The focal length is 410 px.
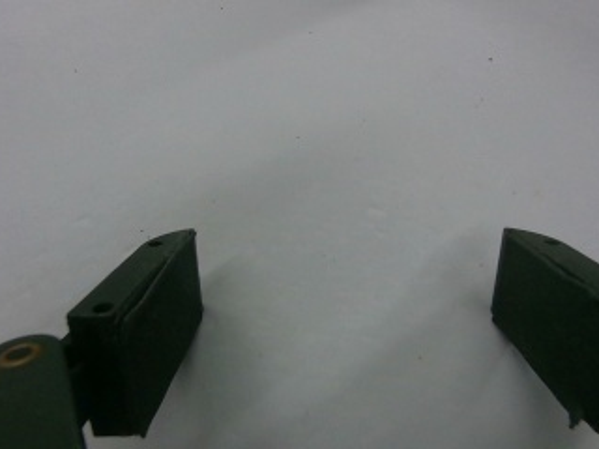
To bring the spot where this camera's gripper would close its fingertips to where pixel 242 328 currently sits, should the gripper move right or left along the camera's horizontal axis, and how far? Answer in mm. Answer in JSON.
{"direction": "left", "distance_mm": 29}

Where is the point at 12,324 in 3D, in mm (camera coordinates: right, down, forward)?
(-72, 25, 104)

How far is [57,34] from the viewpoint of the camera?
0.163 meters

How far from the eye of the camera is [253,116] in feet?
0.452

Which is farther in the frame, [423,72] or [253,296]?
[423,72]

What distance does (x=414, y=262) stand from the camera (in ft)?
0.360

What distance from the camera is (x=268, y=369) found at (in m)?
0.097

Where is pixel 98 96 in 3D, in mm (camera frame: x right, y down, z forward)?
(-70, -45, 144)

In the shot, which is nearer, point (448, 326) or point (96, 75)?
point (448, 326)

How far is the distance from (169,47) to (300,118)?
0.063 meters

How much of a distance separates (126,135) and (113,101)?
0.057 feet

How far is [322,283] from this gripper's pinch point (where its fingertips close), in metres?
0.013

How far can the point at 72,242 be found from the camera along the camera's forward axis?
116mm

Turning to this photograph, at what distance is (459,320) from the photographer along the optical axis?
0.333 feet

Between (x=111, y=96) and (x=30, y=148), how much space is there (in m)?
0.031

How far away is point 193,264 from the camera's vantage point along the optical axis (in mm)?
88

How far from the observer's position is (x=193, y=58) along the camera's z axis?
15.4 centimetres

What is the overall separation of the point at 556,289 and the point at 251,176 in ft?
0.282

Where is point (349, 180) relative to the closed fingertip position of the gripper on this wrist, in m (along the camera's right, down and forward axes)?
(0.001, -0.021, 0.011)

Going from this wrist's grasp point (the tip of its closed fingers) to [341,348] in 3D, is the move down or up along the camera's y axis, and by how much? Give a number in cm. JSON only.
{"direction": "down", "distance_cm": 2.3}

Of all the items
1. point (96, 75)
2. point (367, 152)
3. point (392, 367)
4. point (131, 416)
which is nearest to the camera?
point (131, 416)

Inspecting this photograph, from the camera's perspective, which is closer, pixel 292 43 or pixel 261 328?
pixel 261 328

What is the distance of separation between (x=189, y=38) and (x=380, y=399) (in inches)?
5.71

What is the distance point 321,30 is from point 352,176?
0.238 feet

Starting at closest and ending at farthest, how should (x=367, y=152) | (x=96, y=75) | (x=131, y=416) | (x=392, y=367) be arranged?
(x=131, y=416), (x=392, y=367), (x=367, y=152), (x=96, y=75)

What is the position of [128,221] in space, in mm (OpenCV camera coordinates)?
(-49, -1, 119)

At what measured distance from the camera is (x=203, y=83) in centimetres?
14.7
